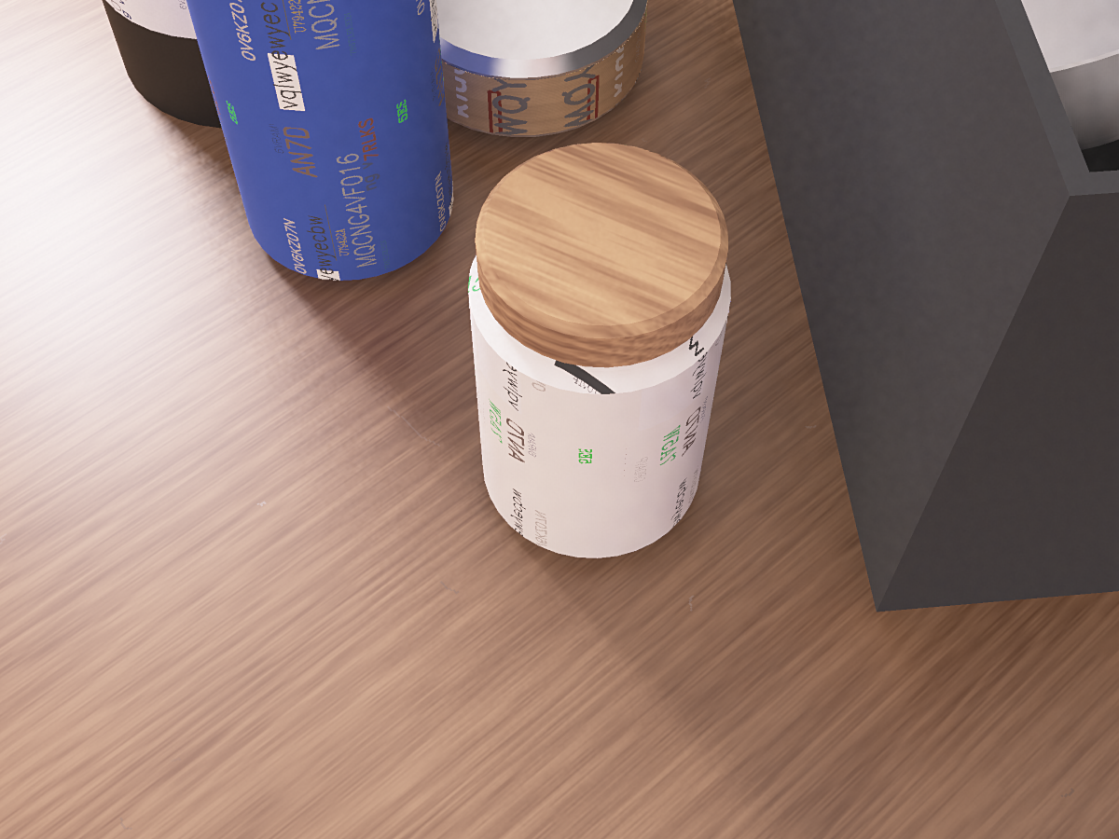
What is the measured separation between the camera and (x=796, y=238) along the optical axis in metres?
0.44

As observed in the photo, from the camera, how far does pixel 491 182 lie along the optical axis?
0.47m

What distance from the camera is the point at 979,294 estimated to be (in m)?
0.29

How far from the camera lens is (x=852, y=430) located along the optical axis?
393 millimetres

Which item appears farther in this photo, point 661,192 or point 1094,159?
point 1094,159

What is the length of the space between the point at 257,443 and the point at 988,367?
0.22m

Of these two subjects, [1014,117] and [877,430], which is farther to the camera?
[877,430]

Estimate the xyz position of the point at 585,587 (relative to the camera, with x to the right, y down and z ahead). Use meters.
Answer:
(0.007, 0.047, 0.387)

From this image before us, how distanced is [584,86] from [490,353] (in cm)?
16.5

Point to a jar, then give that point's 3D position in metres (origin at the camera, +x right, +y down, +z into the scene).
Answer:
(597, 344), at (0.008, -0.016, 0.304)

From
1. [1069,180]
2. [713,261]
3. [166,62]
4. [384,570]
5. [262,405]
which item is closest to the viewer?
[1069,180]

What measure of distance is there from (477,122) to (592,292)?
182 millimetres

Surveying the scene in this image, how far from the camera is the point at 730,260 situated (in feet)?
1.47

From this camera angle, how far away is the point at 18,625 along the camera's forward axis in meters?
0.38

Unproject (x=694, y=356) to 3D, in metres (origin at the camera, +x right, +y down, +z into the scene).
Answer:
(0.031, -0.014, 0.321)

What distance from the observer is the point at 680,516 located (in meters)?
0.39

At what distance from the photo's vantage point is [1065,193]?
0.793ft

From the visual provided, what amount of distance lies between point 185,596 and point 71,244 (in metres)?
0.14
